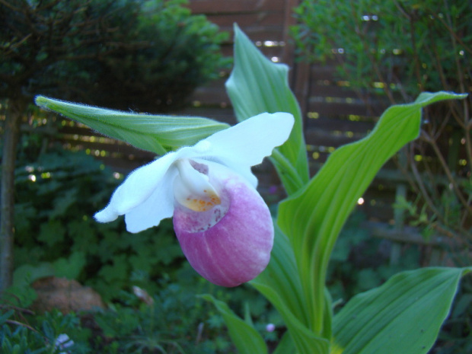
gripper aperture needed for the white lateral petal at [250, 138]?
roughly 0.017 meters
How long is the white lateral petal at [250, 138] at its longest point?
roughly 0.038 meters
i need the depth for the white lateral petal at [250, 138]
roughly 0.209 meters
